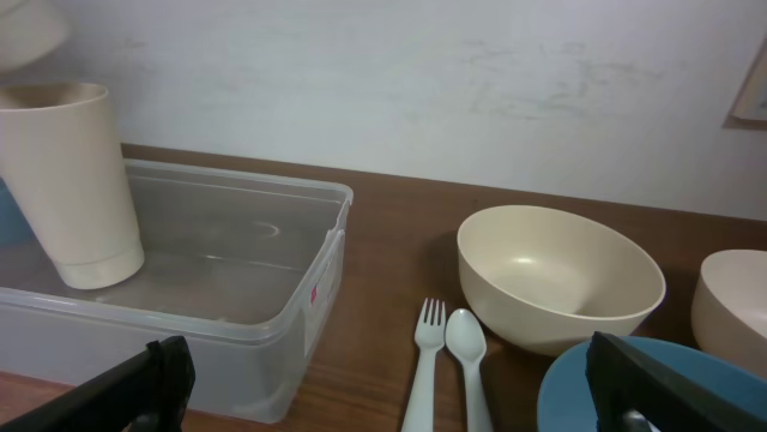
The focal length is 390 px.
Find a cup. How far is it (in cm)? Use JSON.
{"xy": [72, 180], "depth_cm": 30.9}
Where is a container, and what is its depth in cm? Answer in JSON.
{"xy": [325, 257], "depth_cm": 27.0}
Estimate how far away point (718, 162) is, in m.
0.535
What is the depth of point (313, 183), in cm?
35.2
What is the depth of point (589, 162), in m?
0.569
